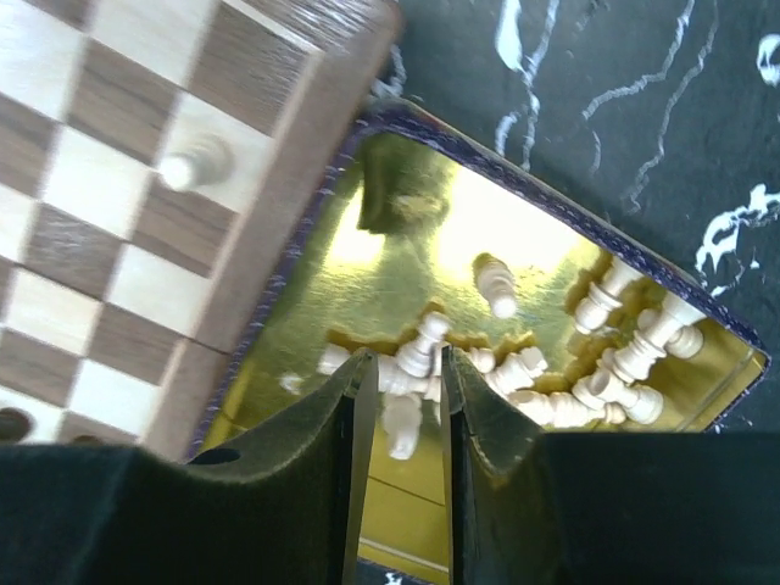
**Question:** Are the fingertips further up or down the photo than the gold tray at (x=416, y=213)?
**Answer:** The fingertips are further down in the photo.

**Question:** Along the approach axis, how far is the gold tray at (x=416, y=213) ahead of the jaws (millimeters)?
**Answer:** About 79 millimeters, forward only.

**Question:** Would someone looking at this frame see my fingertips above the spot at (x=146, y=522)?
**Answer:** Yes.

